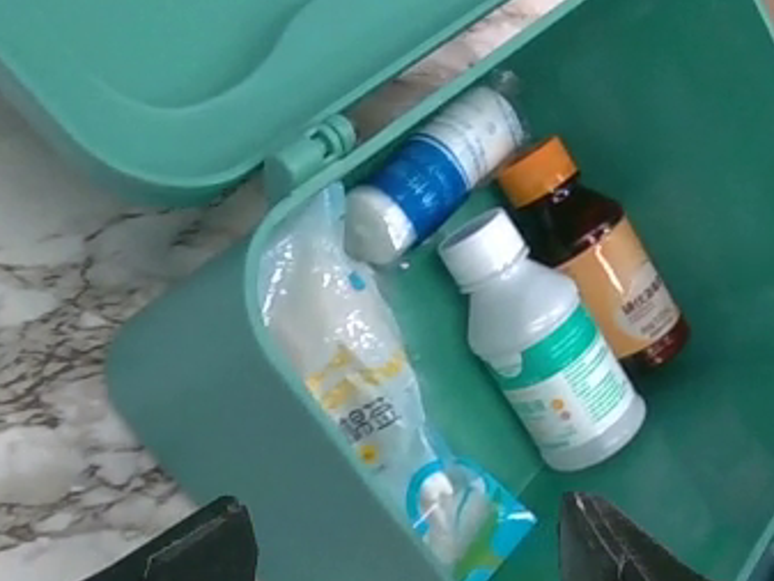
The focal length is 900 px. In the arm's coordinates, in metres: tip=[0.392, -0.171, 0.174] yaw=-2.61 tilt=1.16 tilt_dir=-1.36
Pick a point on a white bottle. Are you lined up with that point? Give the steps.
White bottle: pixel (533, 331)
Going straight down, the gripper lands at: (123, 540)
Offset right in the image ≈ 0.129 m
Offset up in the image ≈ 0.075 m
Image right, in the arm's axes = (cos(yaw), sin(yaw)) = (cos(-2.61), sin(-2.61)) = (-0.862, -0.507)
Image up, in the arm's axes = (-sin(yaw), cos(yaw)) = (0.507, -0.862)
Move = offset right × image right + offset up × image up = 0.129 × (-0.862, -0.507) + 0.075 × (0.507, -0.862) = (-0.073, -0.130) m
Goal = tip + move = (0.392, -0.171) + (-0.073, -0.130) = (0.319, -0.301) m
Distance to move = √((-0.073)² + (-0.130)²) = 0.149 m
Lined up (within 0.02 m)? 0.149 ≥ 0.02, so no
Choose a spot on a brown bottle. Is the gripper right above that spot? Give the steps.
Brown bottle: pixel (579, 230)
Going straight down, the gripper lands at: (123, 540)
Offset right in the image ≈ 0.154 m
Offset up in the image ≈ 0.120 m
Image right, in the arm's axes = (cos(yaw), sin(yaw)) = (cos(-2.61), sin(-2.61)) = (-0.862, -0.507)
Image up, in the arm's axes = (-sin(yaw), cos(yaw)) = (0.507, -0.862)
Move = offset right × image right + offset up × image up = 0.154 × (-0.862, -0.507) + 0.120 × (0.507, -0.862) = (-0.072, -0.182) m
Goal = tip + move = (0.392, -0.171) + (-0.072, -0.182) = (0.320, -0.353) m
Distance to move = √((-0.072)² + (-0.182)²) = 0.196 m
Lined up (within 0.02 m)? 0.196 ≥ 0.02, so no
